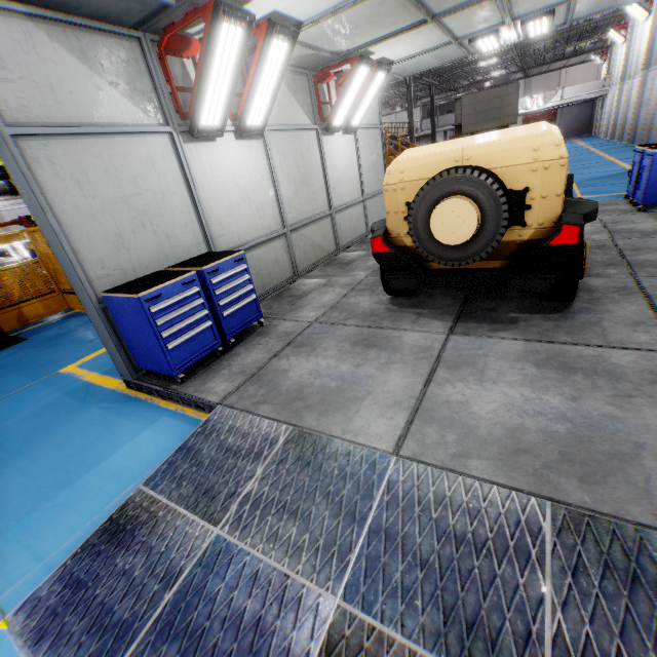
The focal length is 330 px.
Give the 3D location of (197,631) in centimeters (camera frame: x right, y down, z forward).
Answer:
(-75, 173, 188)

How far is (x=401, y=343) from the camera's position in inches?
159

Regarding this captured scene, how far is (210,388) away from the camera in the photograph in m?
3.88

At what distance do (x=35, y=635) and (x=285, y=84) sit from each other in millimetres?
8254

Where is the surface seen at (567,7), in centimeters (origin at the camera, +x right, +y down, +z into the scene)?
(479, -643, 659)

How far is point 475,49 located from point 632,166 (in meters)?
4.77

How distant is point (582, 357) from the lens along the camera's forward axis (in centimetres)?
318

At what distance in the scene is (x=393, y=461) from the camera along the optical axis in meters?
2.51

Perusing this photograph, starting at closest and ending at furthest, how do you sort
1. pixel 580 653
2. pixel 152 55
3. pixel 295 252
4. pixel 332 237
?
1. pixel 580 653
2. pixel 152 55
3. pixel 295 252
4. pixel 332 237

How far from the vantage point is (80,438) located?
3.81 m

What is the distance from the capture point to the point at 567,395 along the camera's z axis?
2.78 metres

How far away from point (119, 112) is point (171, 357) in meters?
3.11

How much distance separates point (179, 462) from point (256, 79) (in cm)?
536

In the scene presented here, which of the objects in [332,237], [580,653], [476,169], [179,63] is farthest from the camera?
[332,237]

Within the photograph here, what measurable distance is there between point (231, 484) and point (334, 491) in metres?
0.87

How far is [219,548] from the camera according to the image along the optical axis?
2.25 meters

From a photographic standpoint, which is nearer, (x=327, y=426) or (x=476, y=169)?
(x=327, y=426)

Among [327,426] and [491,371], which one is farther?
[491,371]

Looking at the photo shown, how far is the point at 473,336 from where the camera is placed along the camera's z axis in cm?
388

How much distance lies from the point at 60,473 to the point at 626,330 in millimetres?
6048

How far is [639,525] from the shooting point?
72.0 inches

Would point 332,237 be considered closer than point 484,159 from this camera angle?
No

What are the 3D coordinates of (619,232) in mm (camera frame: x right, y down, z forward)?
(5520, -1820, 6230)
